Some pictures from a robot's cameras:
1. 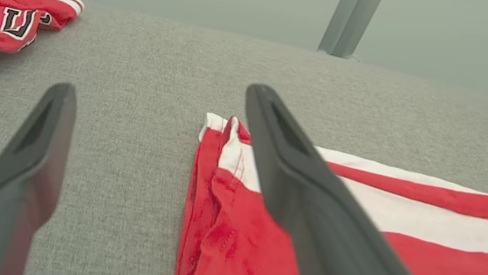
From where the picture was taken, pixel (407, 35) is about eighty-four centimetres away.
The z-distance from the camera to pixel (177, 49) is thirty-nine centimetres.
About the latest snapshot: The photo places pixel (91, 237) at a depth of twenty-two centimetres.
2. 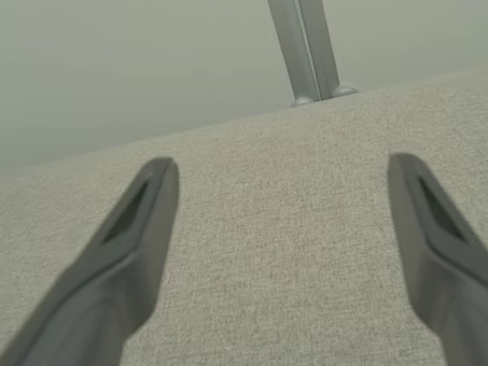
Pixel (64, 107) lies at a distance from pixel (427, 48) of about fifty-seven centimetres.
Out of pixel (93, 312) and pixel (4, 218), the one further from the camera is pixel (4, 218).
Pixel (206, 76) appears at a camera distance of seventy-nine centimetres.
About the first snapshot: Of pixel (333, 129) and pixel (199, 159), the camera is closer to pixel (199, 159).
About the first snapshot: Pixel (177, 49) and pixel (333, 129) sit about fifteen centimetres from each other.
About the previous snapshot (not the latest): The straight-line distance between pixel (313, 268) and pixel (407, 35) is eighty-four centimetres.
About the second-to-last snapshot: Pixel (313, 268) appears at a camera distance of eight centimetres.
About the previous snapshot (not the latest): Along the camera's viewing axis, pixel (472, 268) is twenty-six centimetres out.
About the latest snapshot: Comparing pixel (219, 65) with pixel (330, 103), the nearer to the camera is pixel (330, 103).
